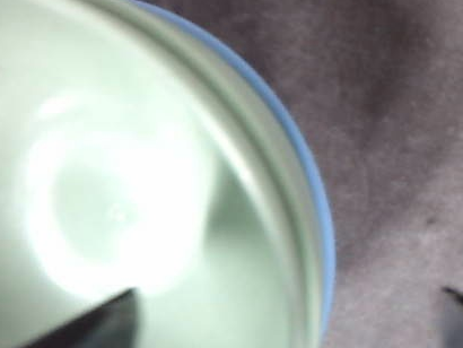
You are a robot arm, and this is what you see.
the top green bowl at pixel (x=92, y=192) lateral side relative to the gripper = Left.
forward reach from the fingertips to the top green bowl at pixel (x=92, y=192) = 4.5 centimetres.
